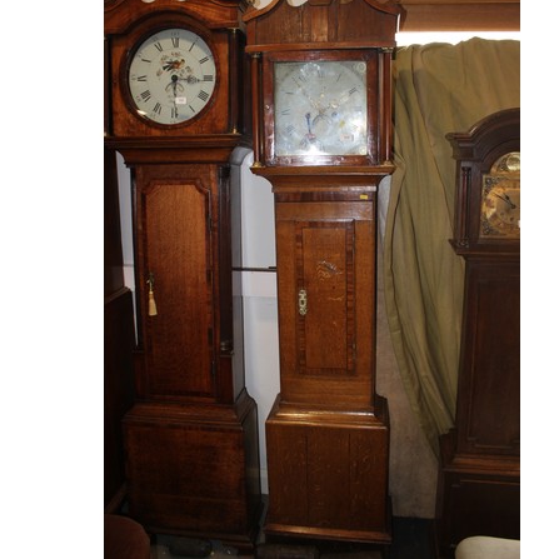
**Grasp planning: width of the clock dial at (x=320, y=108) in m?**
0.33

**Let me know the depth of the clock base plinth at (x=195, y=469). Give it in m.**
2.88

